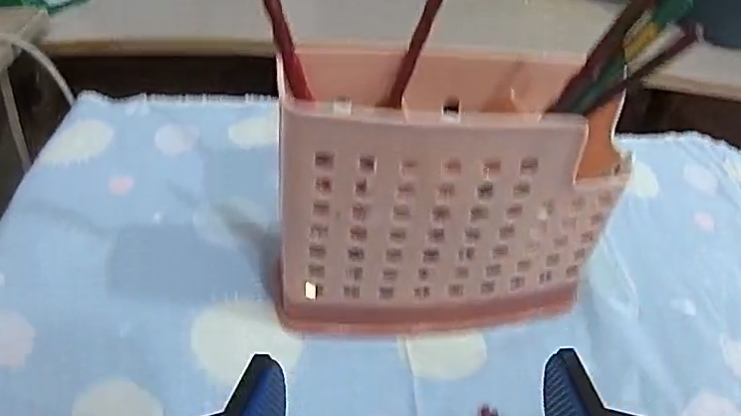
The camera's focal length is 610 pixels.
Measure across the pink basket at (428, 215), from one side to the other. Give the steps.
Actual span ~ 15.6 cm
Edge pixels: (451, 328), (455, 52)
Apparent span = sqrt((455 - 451)**2 + (328 - 52)**2) = 276 px
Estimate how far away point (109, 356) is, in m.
0.294
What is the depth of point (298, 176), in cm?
27.0
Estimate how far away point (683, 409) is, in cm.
32.0
